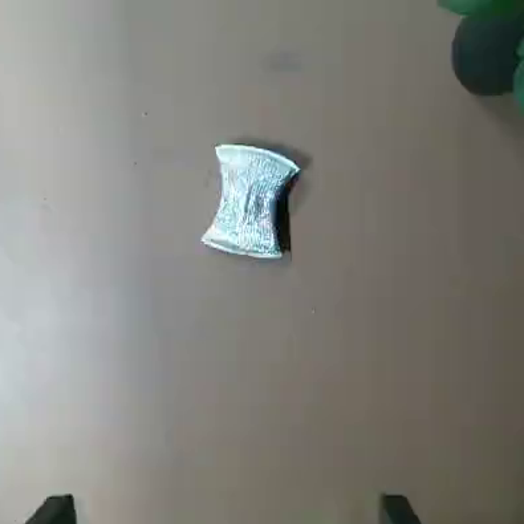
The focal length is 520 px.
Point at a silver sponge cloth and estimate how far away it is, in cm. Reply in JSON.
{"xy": [256, 175], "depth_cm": 57.5}
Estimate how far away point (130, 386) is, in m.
0.655
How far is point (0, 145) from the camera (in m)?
0.591
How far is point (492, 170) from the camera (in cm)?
57.4
